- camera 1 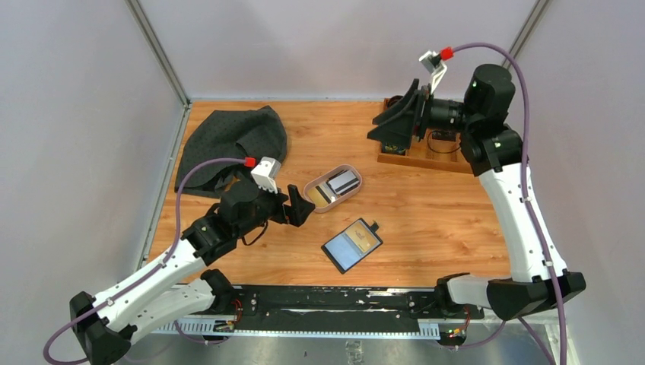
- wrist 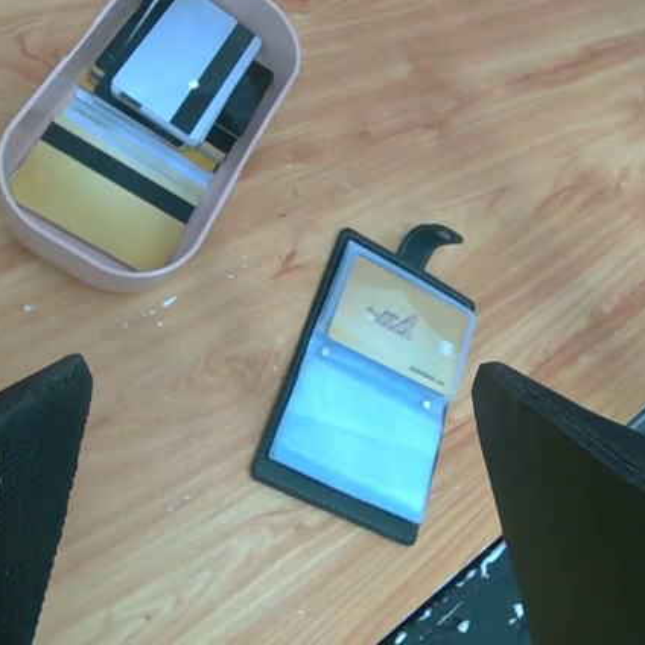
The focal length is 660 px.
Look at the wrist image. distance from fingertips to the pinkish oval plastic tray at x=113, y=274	176 millimeters
